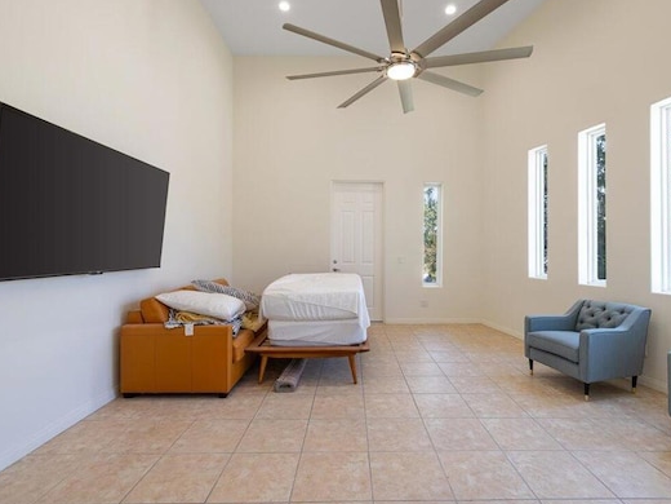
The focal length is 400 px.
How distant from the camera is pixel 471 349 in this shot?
15.6 ft

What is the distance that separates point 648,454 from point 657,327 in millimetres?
1480

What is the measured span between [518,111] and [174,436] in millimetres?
5497

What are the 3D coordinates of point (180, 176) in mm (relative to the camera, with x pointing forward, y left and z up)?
(4414, 1683, 823)

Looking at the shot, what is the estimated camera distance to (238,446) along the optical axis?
248 centimetres

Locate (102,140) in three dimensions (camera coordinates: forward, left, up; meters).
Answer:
(3.05, 1.73, 0.83)

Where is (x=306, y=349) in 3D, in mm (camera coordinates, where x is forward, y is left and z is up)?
(3580, 252, -874)

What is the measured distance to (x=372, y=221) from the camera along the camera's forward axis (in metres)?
6.56

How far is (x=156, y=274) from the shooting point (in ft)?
12.8

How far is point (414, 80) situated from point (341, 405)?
17.1 feet

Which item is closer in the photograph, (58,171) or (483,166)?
(58,171)

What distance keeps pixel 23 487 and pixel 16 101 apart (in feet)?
6.71

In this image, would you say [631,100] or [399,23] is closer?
[399,23]

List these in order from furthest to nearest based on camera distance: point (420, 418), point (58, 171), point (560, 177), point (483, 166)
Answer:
point (483, 166) → point (560, 177) → point (420, 418) → point (58, 171)

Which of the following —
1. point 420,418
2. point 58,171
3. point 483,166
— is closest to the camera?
point 58,171

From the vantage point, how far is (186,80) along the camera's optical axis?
15.0 feet

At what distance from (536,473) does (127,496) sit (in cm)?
210

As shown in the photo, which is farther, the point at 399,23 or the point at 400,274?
the point at 400,274

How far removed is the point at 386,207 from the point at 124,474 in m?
5.03

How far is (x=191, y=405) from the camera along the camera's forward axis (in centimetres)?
318

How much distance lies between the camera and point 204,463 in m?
2.29

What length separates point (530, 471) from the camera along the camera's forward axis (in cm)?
211

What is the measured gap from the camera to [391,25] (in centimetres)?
262
